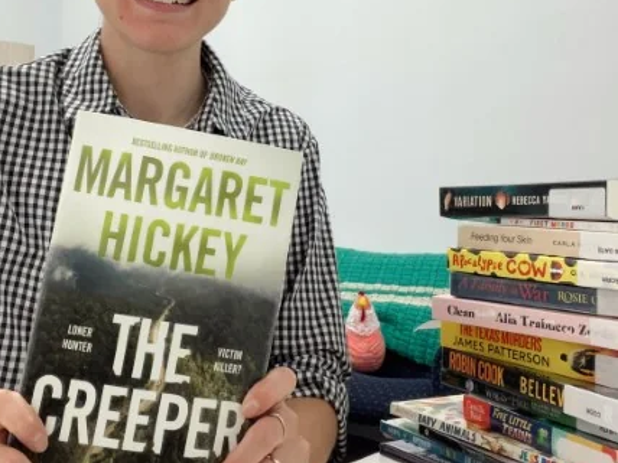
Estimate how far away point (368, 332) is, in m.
1.73
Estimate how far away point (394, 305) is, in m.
1.91
